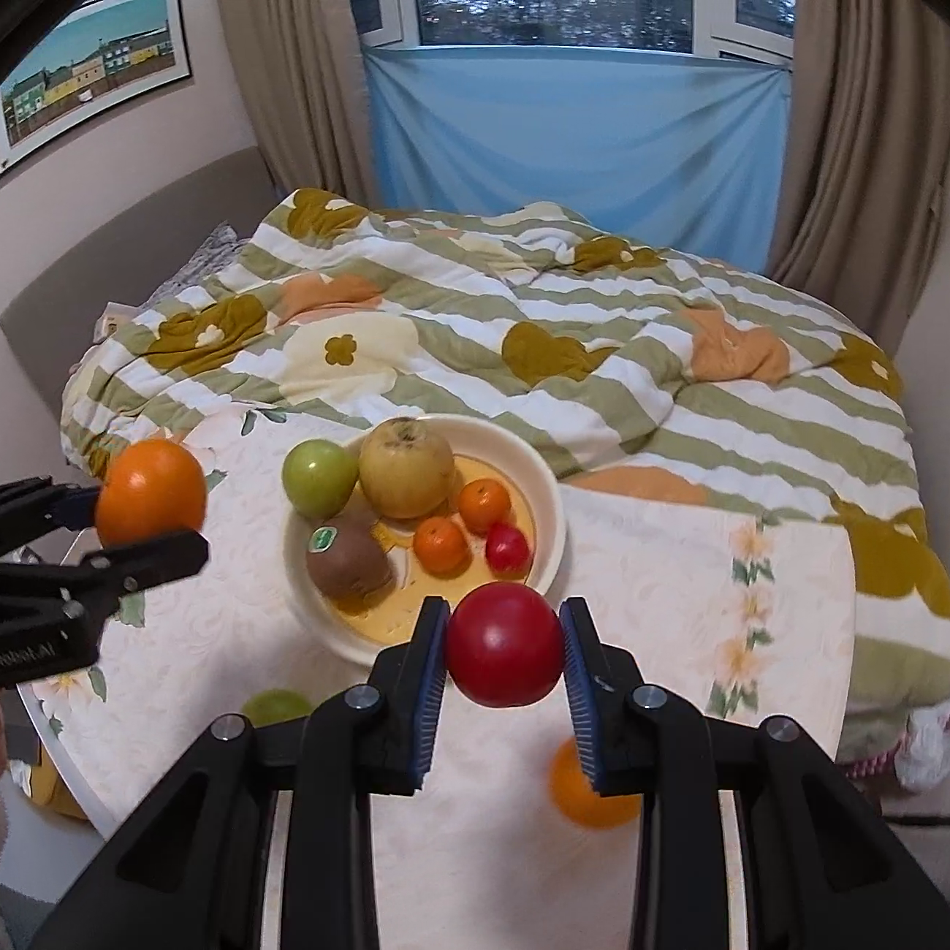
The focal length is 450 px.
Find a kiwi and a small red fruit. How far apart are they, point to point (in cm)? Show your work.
Kiwi: at (348, 561), depth ≈ 26.9 cm
Small red fruit: at (506, 547), depth ≈ 28.7 cm
Difference across the image ≈ 10.0 cm
Depth difference = 28.7 - 26.9 = 1.8 cm
Total distance = √(difference across the image² + depth difference²) = √(10.0² + 1.8²) = 10.2 cm
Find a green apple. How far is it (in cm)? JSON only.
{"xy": [320, 479], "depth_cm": 28.3}
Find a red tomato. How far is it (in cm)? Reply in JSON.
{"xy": [505, 644], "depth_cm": 10.4}
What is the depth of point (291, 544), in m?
0.298
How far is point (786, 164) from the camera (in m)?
0.754
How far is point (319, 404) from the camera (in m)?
0.719
